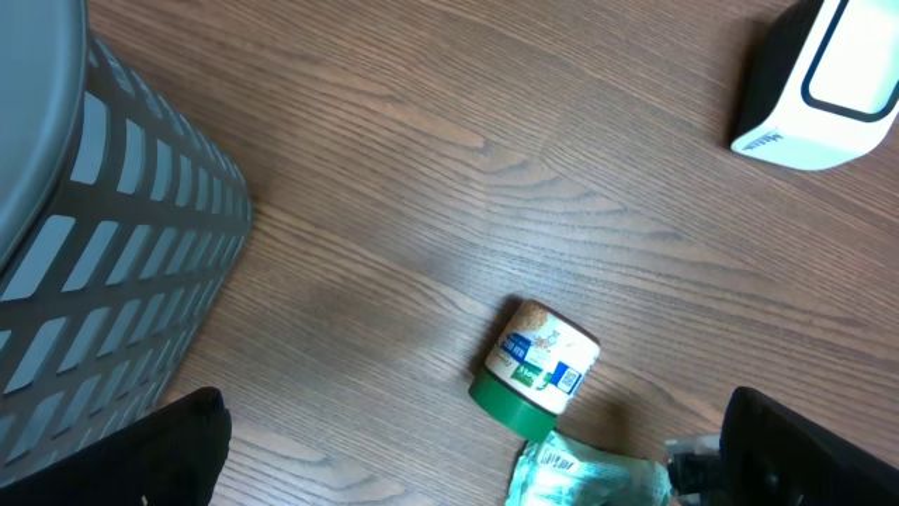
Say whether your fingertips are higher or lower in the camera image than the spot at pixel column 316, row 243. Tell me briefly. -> The fingertips are lower in the camera image.
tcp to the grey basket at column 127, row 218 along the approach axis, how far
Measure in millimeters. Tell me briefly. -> 75 mm from the fingertips.
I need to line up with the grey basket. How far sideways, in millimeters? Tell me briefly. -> Roughly 112 mm left.
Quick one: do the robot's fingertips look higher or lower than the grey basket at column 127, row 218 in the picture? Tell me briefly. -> In the picture, the robot's fingertips appear lower than the grey basket at column 127, row 218.
